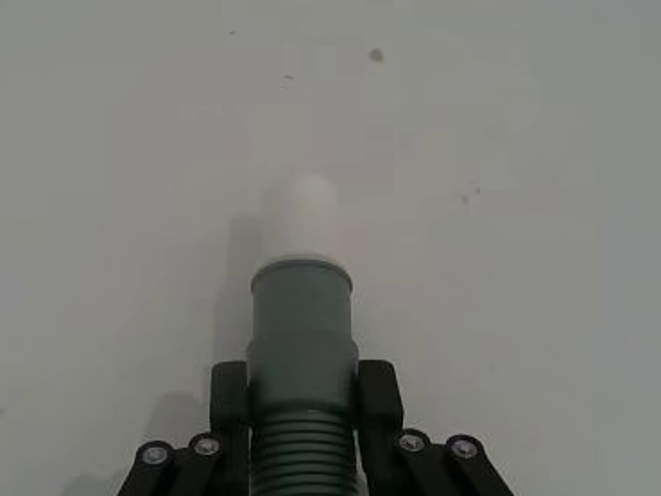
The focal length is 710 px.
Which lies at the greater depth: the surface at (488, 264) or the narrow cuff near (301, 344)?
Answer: The surface at (488, 264).
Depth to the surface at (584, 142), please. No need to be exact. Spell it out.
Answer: Twenty-four centimetres.
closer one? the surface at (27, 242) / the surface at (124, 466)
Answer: The surface at (124, 466).
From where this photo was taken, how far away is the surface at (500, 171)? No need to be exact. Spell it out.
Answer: Twenty-three centimetres.
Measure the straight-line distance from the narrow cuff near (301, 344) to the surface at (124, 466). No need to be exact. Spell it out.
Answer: Six centimetres.
